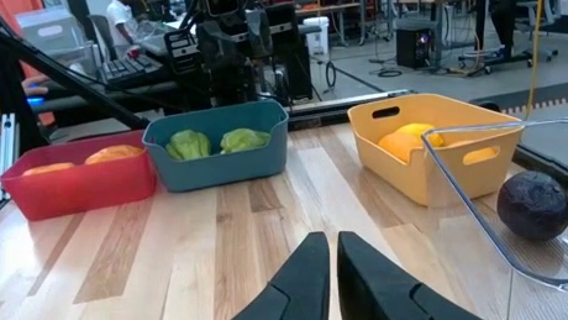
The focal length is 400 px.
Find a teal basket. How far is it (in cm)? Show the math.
Location: (217, 164)
Edges: (151, 158), (287, 133)
Apparent size = sqrt((287 - 151)^2 + (158 - 133)^2) = 138 px
Actual size: about 18.5 cm
Distance from the camera = focal length * actual size / apparent size = 400 * 18.5 / 138 = 53.6 cm
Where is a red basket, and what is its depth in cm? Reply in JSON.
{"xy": [79, 190], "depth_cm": 53.1}
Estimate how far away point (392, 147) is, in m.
0.509
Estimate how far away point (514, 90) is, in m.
3.770
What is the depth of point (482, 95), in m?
3.731
